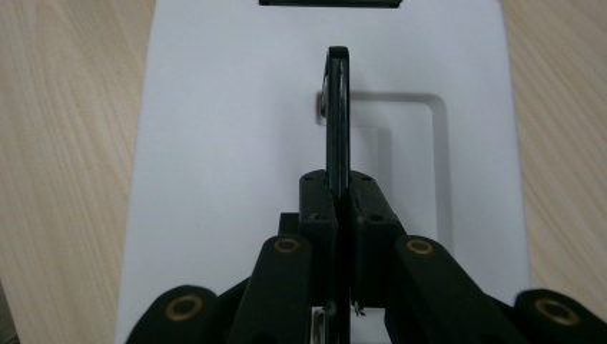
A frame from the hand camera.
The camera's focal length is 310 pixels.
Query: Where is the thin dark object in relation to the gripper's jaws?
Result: Between the jaws
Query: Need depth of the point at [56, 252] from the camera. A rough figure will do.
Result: 163 mm
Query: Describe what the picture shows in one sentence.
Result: A black robot gripper holds a thin, dark object edge-on above a white panel with a recessed area, which rests on a light wood-grain surface.
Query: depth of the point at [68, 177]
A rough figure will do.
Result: 170 mm
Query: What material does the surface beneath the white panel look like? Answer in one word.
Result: Wood
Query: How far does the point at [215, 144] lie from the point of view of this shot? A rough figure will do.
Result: 170 mm
